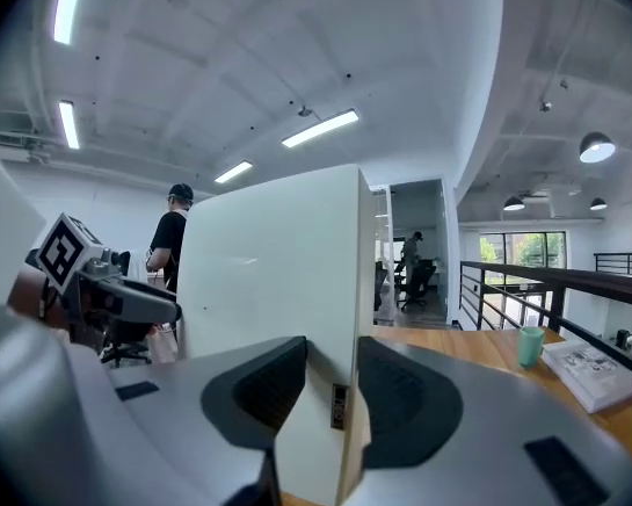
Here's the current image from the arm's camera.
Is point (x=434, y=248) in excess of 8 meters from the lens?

No.

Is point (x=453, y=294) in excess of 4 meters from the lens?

No.

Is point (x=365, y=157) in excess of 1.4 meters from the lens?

Yes.

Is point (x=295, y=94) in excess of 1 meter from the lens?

Yes.

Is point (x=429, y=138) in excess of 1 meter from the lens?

Yes.

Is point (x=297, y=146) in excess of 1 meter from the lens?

Yes.

